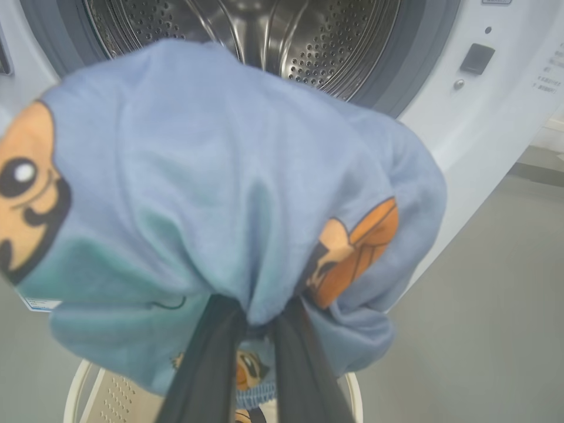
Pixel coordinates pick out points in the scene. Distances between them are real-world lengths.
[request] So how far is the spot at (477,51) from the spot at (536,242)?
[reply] Approx. 971 millimetres.
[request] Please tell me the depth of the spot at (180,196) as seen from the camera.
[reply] Approx. 60 millimetres.
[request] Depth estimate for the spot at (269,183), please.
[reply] Approx. 61 millimetres.
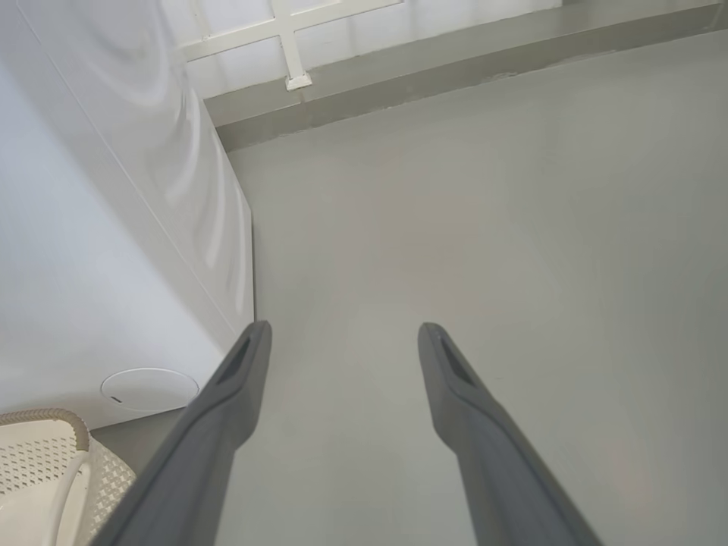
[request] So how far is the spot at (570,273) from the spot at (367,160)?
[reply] Approx. 506 millimetres.
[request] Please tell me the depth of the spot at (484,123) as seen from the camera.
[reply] Approx. 918 millimetres.
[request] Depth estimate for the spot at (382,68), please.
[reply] Approx. 1082 millimetres.
